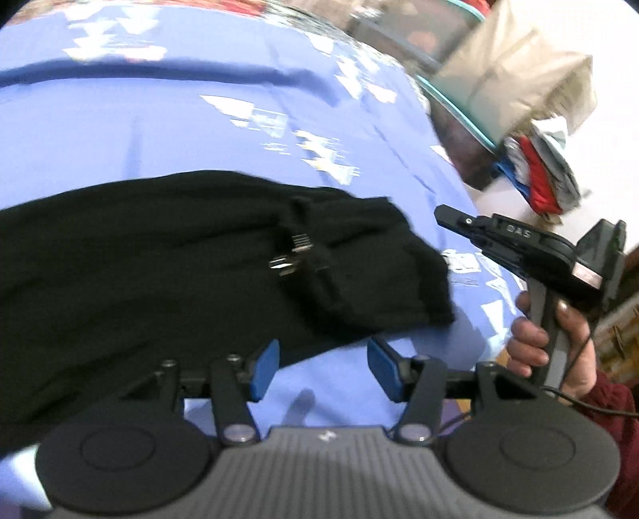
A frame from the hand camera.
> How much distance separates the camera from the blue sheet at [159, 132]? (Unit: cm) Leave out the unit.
30.4
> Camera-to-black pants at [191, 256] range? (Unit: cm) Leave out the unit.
21.9
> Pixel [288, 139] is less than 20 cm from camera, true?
No
